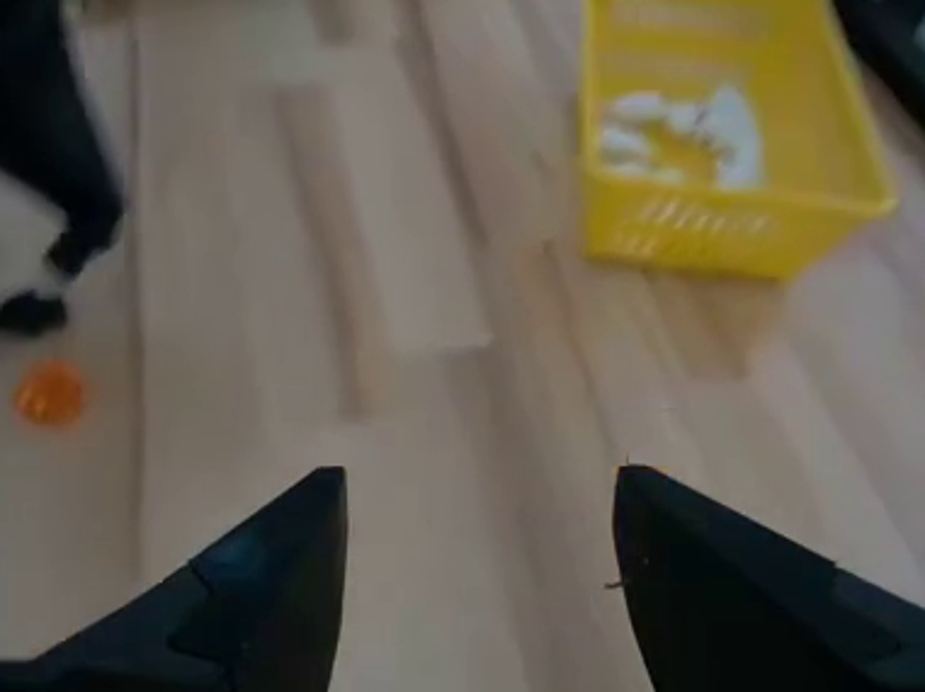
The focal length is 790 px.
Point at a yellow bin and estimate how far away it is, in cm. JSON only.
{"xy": [690, 35], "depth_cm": 38.3}
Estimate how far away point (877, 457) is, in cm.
28.6
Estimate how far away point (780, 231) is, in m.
0.302
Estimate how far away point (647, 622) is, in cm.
9.3
